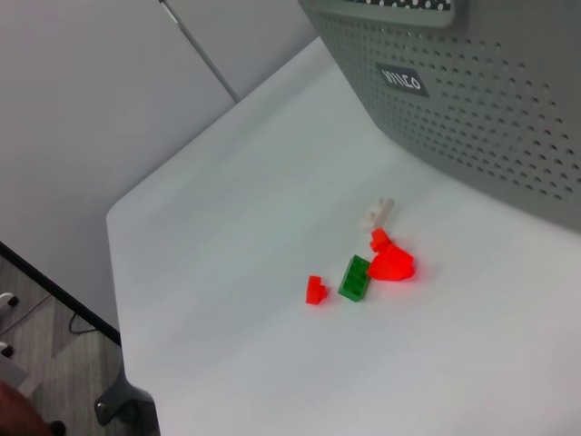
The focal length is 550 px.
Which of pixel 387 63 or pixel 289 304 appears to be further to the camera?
pixel 289 304

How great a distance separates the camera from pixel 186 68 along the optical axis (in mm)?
772

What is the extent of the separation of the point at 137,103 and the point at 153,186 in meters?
0.117

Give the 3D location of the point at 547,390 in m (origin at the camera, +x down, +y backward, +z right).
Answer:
(0.087, -0.284, 0.129)

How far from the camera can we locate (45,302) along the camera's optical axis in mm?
2635

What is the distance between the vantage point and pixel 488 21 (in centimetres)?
24.7

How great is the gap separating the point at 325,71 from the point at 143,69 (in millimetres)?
247

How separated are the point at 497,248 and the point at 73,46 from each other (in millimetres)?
583

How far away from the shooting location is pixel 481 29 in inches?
10.08

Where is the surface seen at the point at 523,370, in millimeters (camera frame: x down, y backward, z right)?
(80, -298, 122)

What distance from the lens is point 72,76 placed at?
715 mm

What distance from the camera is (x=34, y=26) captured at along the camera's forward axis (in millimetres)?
673

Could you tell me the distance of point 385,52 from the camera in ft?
1.172

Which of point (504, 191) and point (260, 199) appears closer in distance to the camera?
point (504, 191)

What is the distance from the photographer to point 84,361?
2.059 meters

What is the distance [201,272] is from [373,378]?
25.1 centimetres

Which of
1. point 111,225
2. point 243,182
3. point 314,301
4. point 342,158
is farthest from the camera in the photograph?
point 111,225

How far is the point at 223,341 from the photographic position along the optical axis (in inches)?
17.98

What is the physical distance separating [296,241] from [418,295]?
15.0 cm

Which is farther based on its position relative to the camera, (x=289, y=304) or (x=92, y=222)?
(x=92, y=222)

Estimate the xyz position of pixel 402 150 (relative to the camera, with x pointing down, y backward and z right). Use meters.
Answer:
(-0.063, -0.497, 0.096)

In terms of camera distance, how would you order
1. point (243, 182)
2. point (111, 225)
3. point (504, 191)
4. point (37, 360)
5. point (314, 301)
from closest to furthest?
point (504, 191)
point (314, 301)
point (243, 182)
point (111, 225)
point (37, 360)

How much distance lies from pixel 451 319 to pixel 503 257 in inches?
2.09
